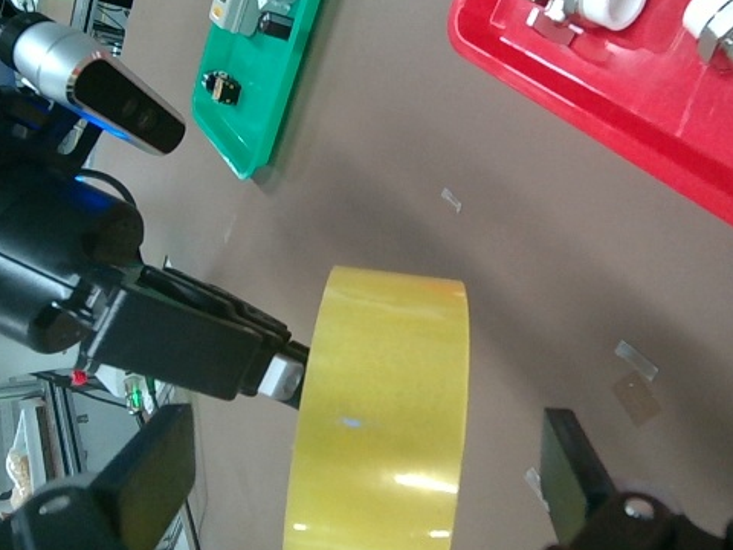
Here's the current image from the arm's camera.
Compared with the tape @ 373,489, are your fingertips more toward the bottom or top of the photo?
Top.
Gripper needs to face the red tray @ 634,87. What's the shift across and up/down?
Right: 6.5 in; up: 4.4 in.
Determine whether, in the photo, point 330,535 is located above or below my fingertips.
Below.
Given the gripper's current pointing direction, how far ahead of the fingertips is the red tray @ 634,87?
10.0 in.
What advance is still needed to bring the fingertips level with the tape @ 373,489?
0.9 in.
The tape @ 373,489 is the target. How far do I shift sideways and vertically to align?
Left: 0.1 in; down: 1.4 in.
